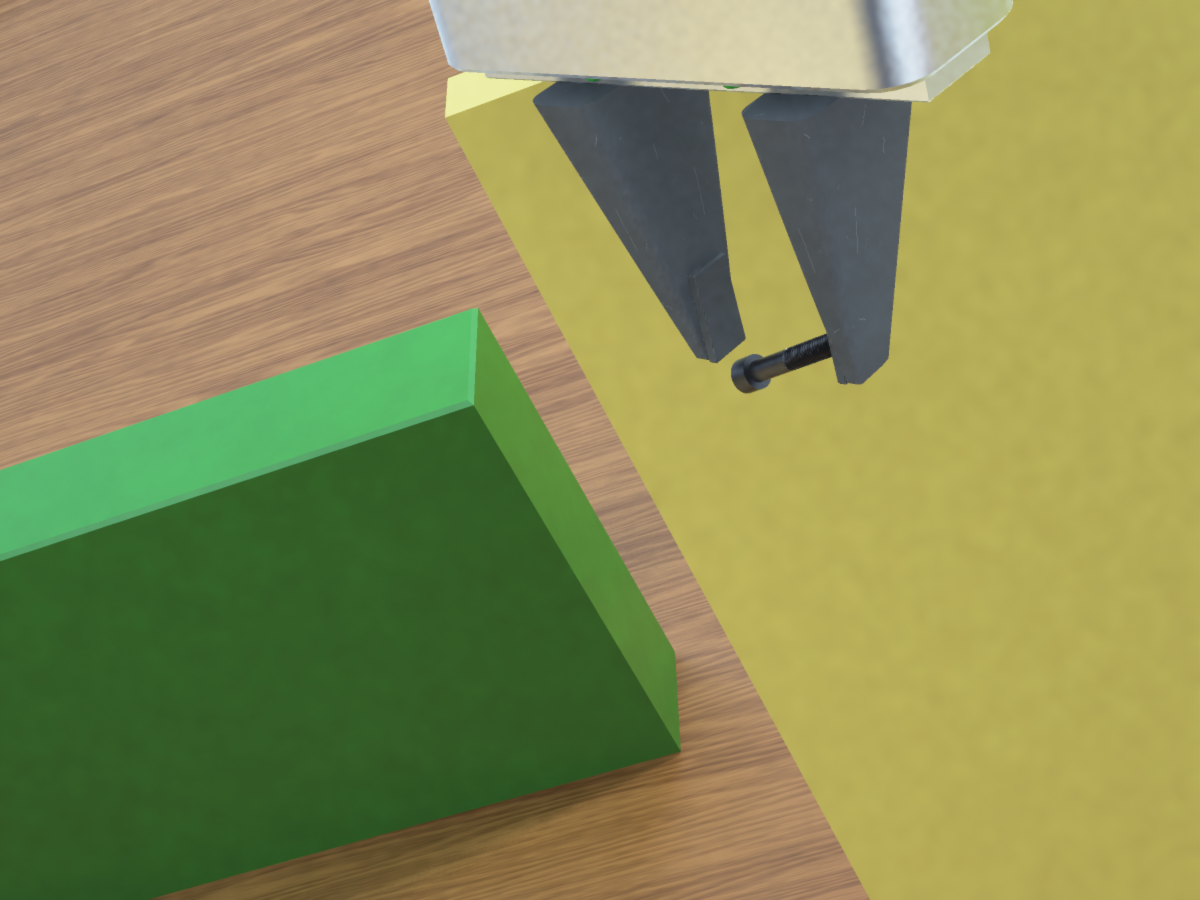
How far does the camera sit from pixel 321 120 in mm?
3188

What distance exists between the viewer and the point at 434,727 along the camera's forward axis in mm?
1964

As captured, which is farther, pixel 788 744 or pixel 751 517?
pixel 788 744

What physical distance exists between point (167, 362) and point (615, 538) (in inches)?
35.22

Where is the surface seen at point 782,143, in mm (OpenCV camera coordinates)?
(33, -55, 376)

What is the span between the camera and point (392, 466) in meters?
1.743

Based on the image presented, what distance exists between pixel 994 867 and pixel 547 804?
1.255 meters

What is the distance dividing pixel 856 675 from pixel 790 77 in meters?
0.386

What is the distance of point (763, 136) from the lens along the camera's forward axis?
1.239ft

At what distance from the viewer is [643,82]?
1.323ft

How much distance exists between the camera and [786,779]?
6.311ft

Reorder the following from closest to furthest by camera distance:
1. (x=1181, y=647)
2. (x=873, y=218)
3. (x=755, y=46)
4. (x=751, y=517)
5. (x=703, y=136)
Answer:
1. (x=755, y=46)
2. (x=873, y=218)
3. (x=703, y=136)
4. (x=751, y=517)
5. (x=1181, y=647)

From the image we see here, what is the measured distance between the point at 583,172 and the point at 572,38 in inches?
1.31

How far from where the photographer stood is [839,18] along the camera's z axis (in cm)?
35.0

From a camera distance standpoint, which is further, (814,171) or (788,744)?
(788,744)

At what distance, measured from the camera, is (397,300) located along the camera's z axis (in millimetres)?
2750

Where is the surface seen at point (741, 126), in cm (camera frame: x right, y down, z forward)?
(3.9, -8.8, 57.0)
